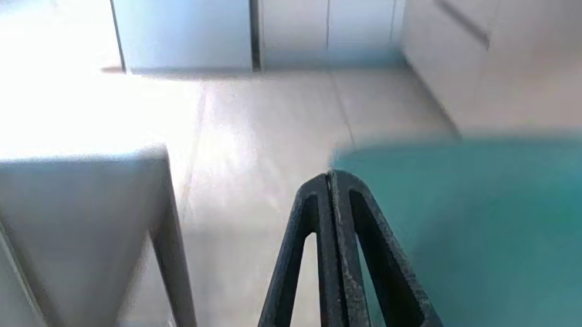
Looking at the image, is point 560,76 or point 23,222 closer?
point 23,222

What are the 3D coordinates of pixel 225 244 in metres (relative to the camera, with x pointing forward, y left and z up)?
(1.401, 0.188, -0.228)

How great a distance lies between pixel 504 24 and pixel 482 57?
16.5 centimetres

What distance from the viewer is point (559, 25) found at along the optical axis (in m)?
1.21

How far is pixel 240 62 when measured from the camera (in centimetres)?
251.4

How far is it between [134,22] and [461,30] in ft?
4.75

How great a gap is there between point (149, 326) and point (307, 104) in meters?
1.25

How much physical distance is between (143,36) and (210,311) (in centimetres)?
161.3

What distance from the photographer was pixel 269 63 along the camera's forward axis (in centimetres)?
251.5

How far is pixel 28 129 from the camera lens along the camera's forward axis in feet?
6.37

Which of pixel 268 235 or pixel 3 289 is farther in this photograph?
pixel 268 235

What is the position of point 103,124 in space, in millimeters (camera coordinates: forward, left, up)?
(1988, 741, 151)

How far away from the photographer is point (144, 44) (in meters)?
2.42

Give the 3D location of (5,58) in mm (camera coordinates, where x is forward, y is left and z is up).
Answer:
(2523, 1419, 515)

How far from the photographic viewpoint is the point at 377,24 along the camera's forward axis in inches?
100.27

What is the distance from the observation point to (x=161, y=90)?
2.25 meters

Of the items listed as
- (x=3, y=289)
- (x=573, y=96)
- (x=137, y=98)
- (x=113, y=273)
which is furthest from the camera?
(x=137, y=98)

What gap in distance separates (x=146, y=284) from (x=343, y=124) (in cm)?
105.4

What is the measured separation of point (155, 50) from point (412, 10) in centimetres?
121.6

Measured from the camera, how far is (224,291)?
49.18 inches

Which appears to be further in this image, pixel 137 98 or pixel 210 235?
pixel 137 98

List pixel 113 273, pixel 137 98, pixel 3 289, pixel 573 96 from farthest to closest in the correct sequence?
pixel 137 98, pixel 573 96, pixel 113 273, pixel 3 289

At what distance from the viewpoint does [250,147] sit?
1.85 meters
